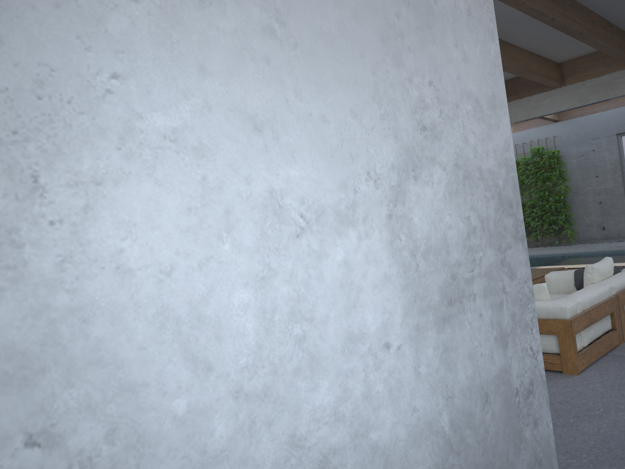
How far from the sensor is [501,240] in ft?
5.63

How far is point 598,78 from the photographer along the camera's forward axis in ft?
28.5

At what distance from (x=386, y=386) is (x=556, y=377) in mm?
3328

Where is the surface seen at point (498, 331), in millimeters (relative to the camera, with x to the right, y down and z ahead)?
(572, 299, 1660)

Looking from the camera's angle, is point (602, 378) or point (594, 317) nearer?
point (602, 378)

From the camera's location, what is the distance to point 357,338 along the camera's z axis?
124 cm

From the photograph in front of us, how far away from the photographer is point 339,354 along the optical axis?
1.20 m

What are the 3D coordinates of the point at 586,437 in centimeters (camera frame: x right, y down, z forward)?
(153, 114, 303)

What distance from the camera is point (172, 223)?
957 millimetres

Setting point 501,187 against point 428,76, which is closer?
point 428,76

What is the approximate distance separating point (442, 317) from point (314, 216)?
525mm

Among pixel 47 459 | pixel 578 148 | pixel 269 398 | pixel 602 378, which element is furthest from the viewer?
pixel 578 148

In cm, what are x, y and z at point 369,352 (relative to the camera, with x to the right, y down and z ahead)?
(13, 28, 127)

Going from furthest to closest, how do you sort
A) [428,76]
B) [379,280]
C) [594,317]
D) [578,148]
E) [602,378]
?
[578,148] > [594,317] > [602,378] > [428,76] > [379,280]

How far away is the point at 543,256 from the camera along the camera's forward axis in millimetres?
12464

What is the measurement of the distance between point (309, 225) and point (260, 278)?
175mm

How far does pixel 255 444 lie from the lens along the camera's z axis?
103 cm

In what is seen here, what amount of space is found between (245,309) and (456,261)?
0.74m

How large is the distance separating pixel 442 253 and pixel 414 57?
543mm

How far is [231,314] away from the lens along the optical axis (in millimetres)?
1024

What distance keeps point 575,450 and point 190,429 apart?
2.66m

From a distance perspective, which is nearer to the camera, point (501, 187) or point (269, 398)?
point (269, 398)

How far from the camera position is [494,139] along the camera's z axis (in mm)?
1741
